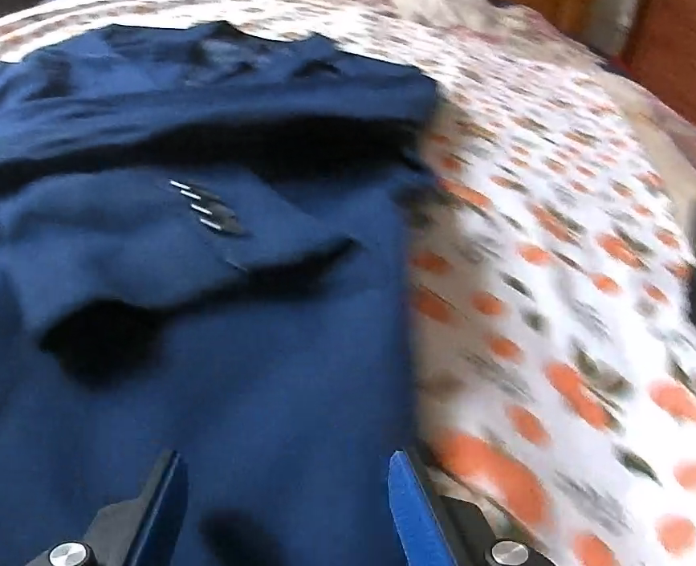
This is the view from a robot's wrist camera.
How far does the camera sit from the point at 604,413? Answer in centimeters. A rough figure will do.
20 cm
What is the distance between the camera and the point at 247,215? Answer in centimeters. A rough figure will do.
22 cm
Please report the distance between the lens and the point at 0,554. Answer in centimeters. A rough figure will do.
9 cm
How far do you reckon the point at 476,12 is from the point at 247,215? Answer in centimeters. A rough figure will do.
139 cm
